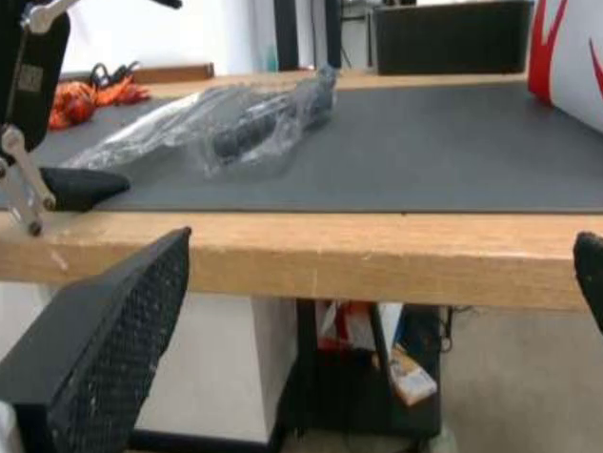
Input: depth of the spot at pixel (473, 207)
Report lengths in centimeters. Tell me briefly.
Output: About 24.1 centimeters from the camera.
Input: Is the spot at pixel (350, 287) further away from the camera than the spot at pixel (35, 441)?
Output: yep
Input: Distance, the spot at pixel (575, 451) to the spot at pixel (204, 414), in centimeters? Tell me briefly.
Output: Straight line: 95.0 centimeters.
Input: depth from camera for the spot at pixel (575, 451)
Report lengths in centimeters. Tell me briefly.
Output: The depth is 110.1 centimeters.
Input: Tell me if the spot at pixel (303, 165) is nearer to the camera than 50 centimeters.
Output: yep
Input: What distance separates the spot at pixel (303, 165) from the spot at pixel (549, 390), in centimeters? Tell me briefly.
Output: Looks like 123.9 centimeters.
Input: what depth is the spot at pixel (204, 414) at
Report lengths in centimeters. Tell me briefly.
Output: Depth: 121.9 centimeters.
